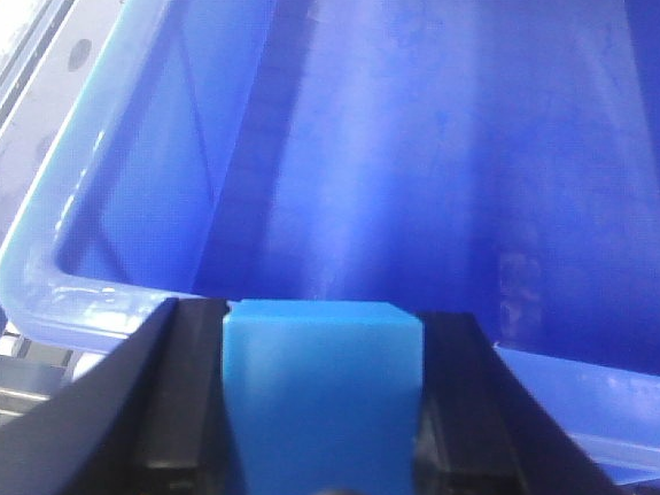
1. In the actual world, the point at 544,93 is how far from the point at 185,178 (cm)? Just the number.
31.3
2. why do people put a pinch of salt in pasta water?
it seasons the pasta as it cooks so it doesn't taste bland.
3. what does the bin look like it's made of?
smooth, shiny plastic
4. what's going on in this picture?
a dark gripper is holding a light blue block near the edge of an empty-looking blue bin.
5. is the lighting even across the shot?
no, the upper left is very bright while the gripper at the bottom is quite dark.
